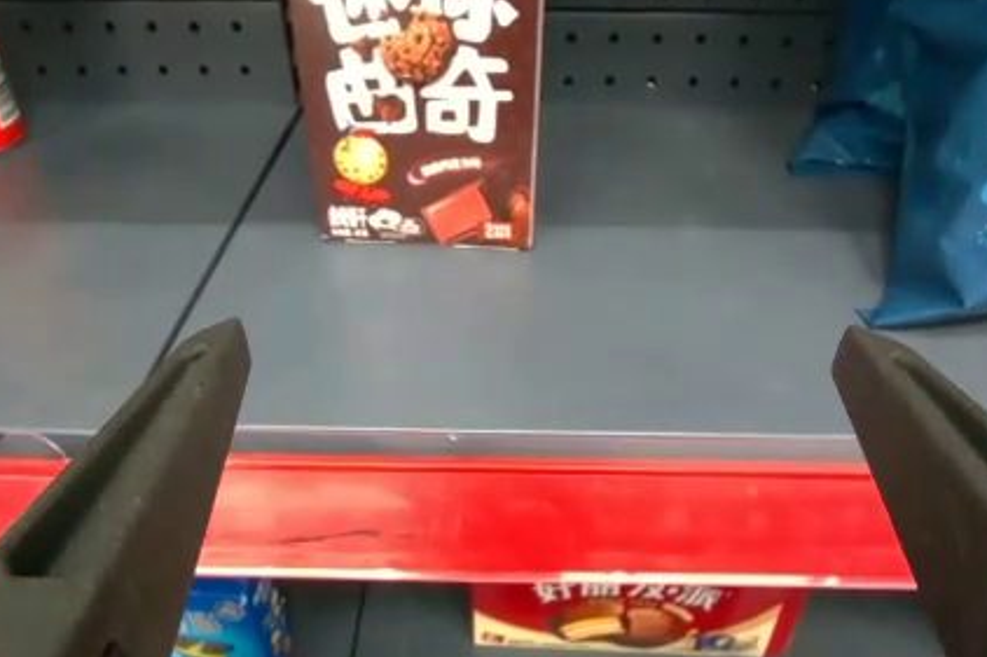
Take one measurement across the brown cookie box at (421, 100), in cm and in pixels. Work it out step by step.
Actual size ≈ 9.2 cm
Edges: (305, 100), (539, 100)
Size in pixels = 539 − 305 = 234 px
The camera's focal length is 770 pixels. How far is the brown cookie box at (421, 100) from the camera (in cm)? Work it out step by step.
Distance from the camera = focal length × actual size / size in pixels = 770 × 9.2 / 234 = 30.3 cm
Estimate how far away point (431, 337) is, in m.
0.282
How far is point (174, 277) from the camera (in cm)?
31.5
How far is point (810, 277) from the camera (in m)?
0.318
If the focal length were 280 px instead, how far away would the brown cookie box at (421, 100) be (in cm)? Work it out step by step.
Distance from the camera = focal length × actual size / size in pixels = 280 × 9.2 / 234 = 11.0 cm
